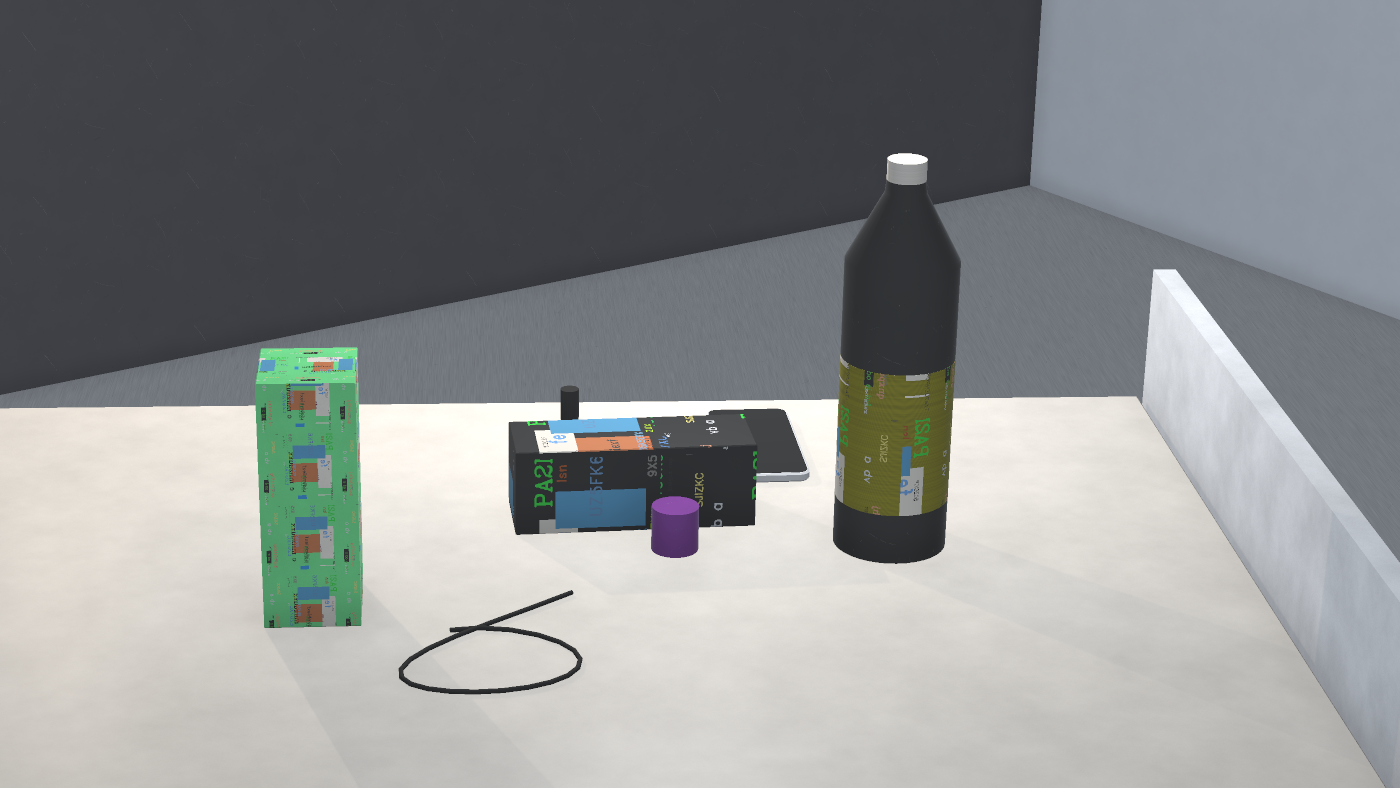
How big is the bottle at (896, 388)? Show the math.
Real span ~ 31.9 cm
Opposite edges: (889, 563), (907, 153)
Span in the image = sqrt((907 - 889)**2 + (563 - 153)**2) = 410 px
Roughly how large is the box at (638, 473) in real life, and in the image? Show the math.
Real span ~ 19.4 cm
Opposite edges: (509, 478), (756, 469)
Span in the image = sqrt((756 - 509)**2 + (478 - 469)**2) = 247 px
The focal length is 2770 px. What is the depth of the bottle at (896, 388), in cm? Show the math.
Distance = focal length * real span / span in the image = 2770 * 31.9 / 410 = 215.5 cm
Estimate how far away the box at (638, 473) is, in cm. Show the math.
Distance = focal length * real span / span in the image = 2770 * 19.4 / 247 = 217.6 cm
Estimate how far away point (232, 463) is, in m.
2.297
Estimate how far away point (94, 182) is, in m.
4.538
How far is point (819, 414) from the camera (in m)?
2.429
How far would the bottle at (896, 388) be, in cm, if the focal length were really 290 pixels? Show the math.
Distance = focal length * real span / span in the image = 290 * 31.9 / 410 = 22.6 cm
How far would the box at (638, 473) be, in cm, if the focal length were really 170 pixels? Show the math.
Distance = focal length * real span / span in the image = 170 * 19.4 / 247 = 13.4 cm
